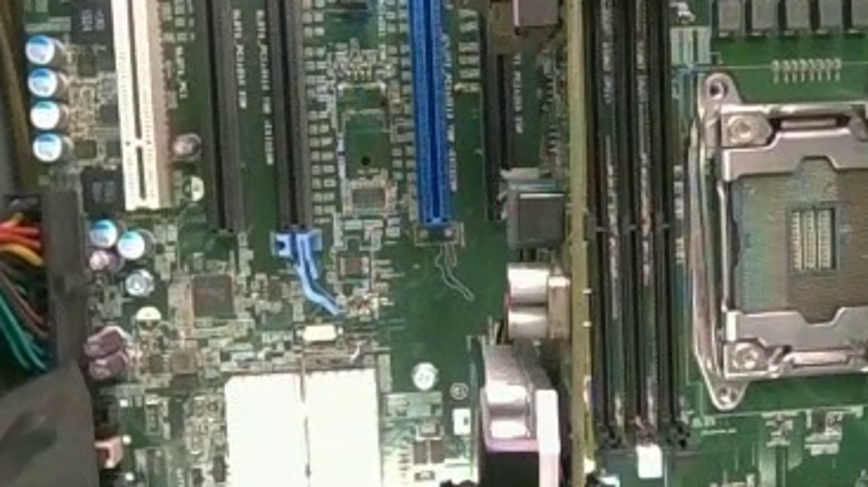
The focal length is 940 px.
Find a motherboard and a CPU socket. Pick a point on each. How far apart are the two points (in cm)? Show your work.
Motherboard: pixel (311, 161), depth ≈ 27.5 cm
CPU socket: pixel (805, 195), depth ≈ 28.4 cm
Difference in the image plane ≈ 14.9 cm
Depth difference = 28.4 - 27.5 = 0.9 cm
Distance = √(difference in the image plane² + depth difference²) = √(14.9² + 0.9²) = 14.9 cm
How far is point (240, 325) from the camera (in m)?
0.28
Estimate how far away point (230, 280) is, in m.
0.28
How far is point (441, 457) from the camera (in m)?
0.28
